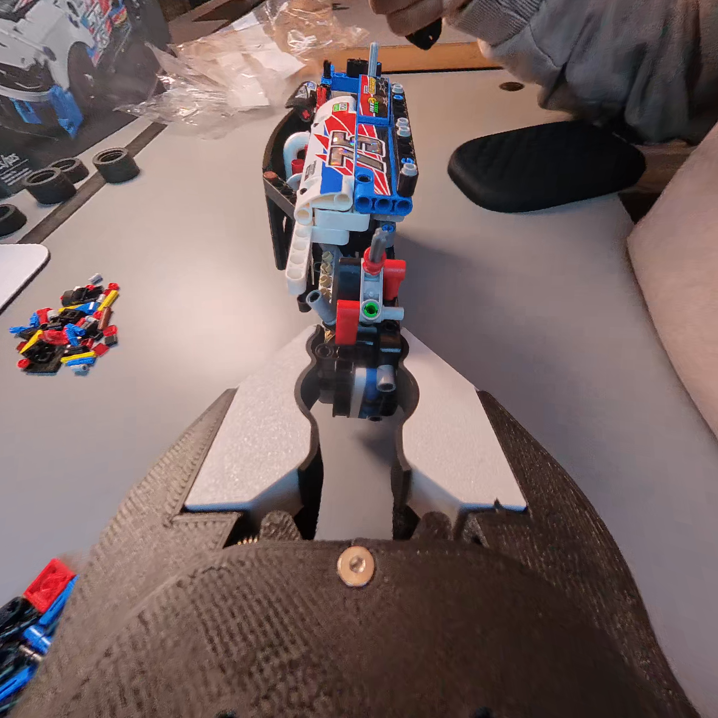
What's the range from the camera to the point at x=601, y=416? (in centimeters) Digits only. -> 18.4
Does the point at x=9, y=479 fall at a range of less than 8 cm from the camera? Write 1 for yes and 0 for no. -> 0
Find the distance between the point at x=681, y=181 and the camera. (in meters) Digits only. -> 0.223
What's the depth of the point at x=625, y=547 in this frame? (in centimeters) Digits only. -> 14.8
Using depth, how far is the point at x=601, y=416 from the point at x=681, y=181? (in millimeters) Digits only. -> 191
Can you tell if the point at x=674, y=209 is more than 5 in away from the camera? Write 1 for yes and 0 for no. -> 1
